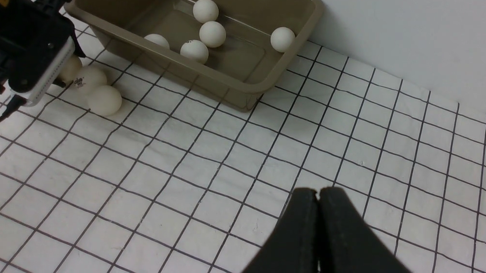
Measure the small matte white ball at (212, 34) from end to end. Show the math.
Actual size ≈ 4.0 cm
Opposite edges: (199, 34), (226, 34)
Size in the image = 226 − 199 = 27 px
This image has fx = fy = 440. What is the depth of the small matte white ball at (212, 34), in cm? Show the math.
Depth = focal length × actual size / size in the image = 440 × 4.0 / 27 = 65.2 cm
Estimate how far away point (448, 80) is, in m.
0.687
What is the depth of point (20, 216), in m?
0.487
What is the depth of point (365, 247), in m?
0.084
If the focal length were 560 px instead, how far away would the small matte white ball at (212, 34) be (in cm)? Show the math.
Depth = focal length × actual size / size in the image = 560 × 4.0 / 27 = 83.0 cm
